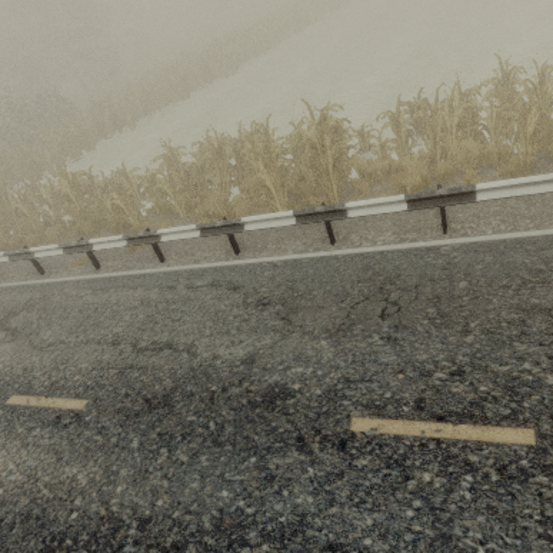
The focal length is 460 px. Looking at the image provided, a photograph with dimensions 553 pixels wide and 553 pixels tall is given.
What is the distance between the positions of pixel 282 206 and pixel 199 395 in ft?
16.5

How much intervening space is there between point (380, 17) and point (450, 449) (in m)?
31.4

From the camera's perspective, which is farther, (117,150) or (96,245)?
(117,150)

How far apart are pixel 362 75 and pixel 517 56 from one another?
6.74m

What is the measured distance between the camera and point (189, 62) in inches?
1148

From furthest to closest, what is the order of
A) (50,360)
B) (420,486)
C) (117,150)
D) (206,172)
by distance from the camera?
(117,150) > (206,172) > (50,360) > (420,486)

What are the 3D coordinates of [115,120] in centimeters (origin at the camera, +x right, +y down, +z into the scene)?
(-889, -855, 2489)

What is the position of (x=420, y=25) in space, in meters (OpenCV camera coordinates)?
(7.60, -13.30, 24.57)

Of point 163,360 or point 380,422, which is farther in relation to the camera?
point 163,360

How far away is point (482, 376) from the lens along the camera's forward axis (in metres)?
5.11

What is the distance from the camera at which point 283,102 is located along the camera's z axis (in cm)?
2164

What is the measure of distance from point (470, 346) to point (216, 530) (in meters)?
3.51

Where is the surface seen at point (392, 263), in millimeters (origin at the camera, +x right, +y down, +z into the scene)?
(1847, -205, 7401)

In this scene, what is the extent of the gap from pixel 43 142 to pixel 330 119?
62.9 feet

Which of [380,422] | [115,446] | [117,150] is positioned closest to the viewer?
[380,422]

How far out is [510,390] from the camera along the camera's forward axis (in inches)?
192

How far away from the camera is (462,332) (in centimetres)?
572

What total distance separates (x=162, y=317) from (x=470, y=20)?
2175 centimetres

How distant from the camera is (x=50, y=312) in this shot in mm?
9687

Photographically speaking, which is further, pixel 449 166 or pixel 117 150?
pixel 117 150

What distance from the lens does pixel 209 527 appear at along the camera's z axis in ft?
15.3

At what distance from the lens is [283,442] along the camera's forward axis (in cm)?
520

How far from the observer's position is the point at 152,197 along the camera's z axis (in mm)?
13332
